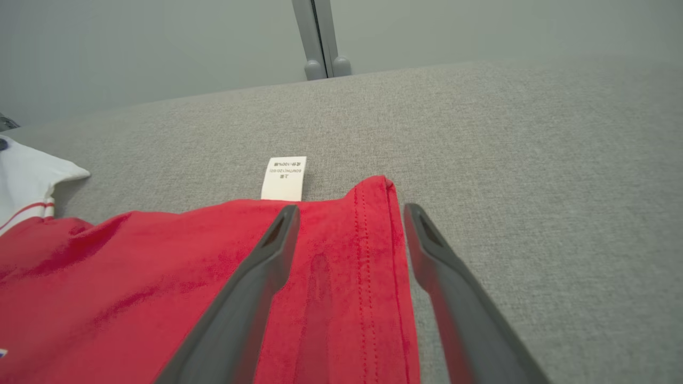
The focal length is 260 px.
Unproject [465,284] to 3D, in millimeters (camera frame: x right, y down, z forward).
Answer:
(33, 25, 71)

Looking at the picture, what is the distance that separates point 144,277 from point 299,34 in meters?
0.58

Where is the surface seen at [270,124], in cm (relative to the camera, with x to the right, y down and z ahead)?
(-6.6, -6.1, 24.2)

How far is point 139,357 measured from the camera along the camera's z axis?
11.7cm

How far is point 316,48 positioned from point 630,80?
531mm

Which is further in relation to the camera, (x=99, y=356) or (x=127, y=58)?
(x=127, y=58)

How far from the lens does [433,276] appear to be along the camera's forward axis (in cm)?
7.8

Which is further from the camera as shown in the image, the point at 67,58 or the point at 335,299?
the point at 67,58

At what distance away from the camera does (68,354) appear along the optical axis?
0.394ft

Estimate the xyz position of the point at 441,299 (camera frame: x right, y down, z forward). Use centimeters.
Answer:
(2.7, 3.0, 7.2)

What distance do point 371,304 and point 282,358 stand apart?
0.150 ft

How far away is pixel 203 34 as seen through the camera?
56.9 centimetres

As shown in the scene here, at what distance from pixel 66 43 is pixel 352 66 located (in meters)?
0.68

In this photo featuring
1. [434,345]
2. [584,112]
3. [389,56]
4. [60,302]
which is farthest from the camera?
[389,56]

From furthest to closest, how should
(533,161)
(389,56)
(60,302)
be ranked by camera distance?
(389,56)
(533,161)
(60,302)

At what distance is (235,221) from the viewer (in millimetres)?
157

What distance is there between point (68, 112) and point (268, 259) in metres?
1.03

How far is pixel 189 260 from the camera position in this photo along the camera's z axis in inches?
5.54

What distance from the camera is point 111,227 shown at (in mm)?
164

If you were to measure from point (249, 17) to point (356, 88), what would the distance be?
432mm

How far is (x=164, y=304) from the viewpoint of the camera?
0.431 feet

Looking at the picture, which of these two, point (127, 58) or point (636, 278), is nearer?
point (636, 278)

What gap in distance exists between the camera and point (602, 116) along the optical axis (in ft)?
0.64
